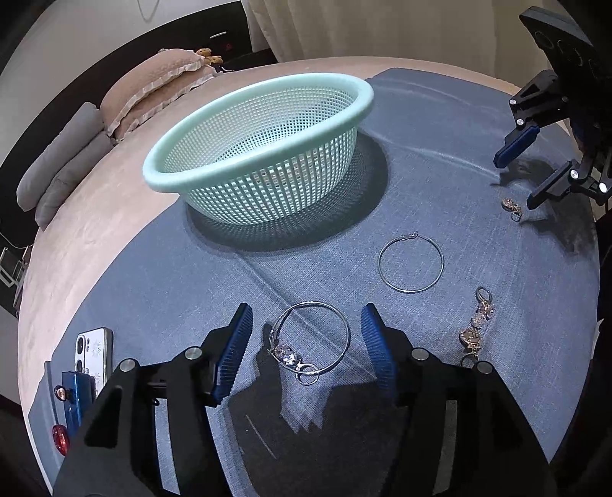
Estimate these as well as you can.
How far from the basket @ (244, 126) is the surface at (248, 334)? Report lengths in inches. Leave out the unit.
9.6

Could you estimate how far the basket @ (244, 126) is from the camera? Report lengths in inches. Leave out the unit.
10.0

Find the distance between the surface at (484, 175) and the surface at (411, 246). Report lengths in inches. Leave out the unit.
4.7

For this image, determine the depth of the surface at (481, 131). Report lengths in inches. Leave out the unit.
8.0

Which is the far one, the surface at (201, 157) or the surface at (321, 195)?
surface at (201, 157)

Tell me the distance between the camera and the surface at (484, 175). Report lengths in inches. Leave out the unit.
6.5

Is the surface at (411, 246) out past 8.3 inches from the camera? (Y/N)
N

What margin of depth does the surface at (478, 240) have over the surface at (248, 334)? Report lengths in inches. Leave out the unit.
1.1

